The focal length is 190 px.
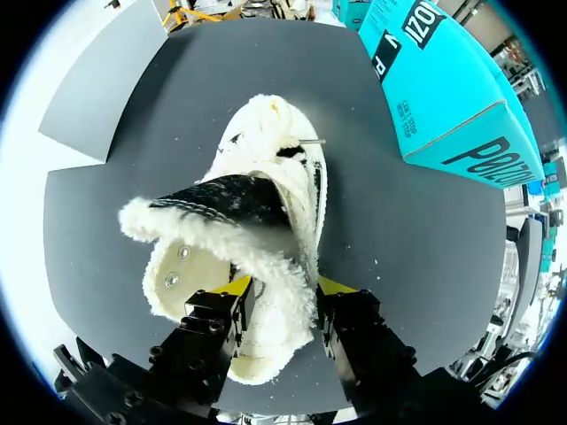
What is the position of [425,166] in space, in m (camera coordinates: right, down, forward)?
(0.185, -0.057, 0.191)

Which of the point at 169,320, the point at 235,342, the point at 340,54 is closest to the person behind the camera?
the point at 235,342

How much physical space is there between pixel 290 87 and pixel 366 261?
220 millimetres

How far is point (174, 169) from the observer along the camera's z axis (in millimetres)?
179

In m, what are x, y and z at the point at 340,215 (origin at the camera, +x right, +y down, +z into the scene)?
(0.056, 0.005, 0.183)

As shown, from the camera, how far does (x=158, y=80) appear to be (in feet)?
0.617

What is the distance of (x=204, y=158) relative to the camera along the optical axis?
181 millimetres

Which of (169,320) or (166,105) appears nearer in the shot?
(169,320)

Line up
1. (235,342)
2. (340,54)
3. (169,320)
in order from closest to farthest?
(235,342)
(169,320)
(340,54)

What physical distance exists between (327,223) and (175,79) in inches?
11.35

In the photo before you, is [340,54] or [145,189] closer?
[145,189]

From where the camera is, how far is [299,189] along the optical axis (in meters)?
0.101

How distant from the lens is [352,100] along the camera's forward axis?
0.197 meters

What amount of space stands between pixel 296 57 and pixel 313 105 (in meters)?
0.096

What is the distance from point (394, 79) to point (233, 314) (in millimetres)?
289

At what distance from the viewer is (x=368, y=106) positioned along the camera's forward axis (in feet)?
0.649

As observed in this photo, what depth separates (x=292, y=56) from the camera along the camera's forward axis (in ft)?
0.659

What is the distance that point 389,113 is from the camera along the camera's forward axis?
19.9cm

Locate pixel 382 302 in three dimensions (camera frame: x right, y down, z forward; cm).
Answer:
(11.2, 10.6, 17.5)

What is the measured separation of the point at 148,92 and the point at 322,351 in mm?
426

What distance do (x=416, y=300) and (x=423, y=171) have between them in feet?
0.555

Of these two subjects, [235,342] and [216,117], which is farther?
[216,117]

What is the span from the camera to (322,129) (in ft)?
0.625
